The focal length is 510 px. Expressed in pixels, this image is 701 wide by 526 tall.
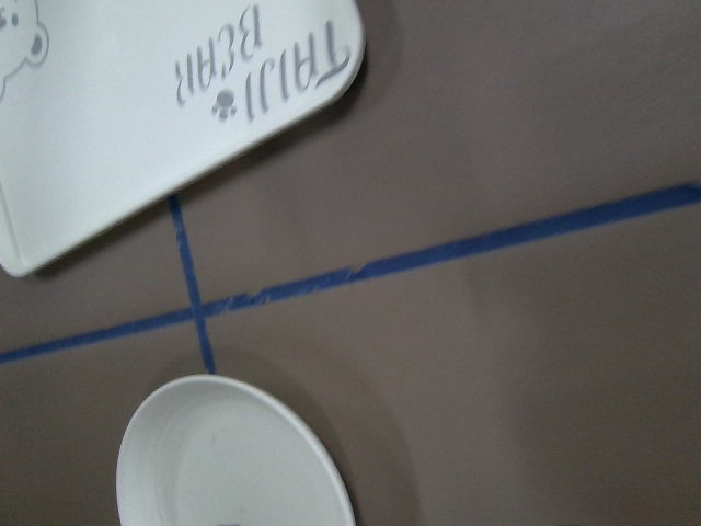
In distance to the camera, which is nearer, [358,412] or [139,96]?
[358,412]

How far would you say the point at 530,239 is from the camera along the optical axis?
261mm

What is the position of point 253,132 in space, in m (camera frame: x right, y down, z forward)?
(-0.063, -0.083, 0.327)

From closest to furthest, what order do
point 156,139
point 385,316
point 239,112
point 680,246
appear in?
point 680,246 < point 385,316 < point 239,112 < point 156,139

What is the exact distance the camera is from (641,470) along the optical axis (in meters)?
0.246

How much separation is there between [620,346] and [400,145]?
6.10 inches

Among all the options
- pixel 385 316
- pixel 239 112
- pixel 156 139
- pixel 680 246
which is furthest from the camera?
pixel 156 139

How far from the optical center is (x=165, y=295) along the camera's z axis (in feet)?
1.235

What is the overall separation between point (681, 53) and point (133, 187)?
350 millimetres

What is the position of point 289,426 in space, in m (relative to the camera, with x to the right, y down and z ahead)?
(-0.039, 0.103, 0.317)

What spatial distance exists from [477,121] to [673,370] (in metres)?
0.155

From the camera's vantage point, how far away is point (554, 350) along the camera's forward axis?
0.852ft

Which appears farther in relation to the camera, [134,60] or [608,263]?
[134,60]

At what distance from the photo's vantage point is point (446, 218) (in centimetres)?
28.0

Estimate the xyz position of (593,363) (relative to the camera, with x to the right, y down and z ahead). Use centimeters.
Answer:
(12.0, 5.1, 25.2)

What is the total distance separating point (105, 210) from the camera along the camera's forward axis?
1.292ft

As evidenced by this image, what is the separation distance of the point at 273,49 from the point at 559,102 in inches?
6.89

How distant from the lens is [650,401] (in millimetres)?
242

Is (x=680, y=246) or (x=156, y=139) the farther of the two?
(x=156, y=139)

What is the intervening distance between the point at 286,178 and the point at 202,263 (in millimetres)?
92

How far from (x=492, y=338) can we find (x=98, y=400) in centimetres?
33.0

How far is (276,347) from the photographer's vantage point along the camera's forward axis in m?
0.336

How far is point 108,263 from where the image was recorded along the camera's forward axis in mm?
401
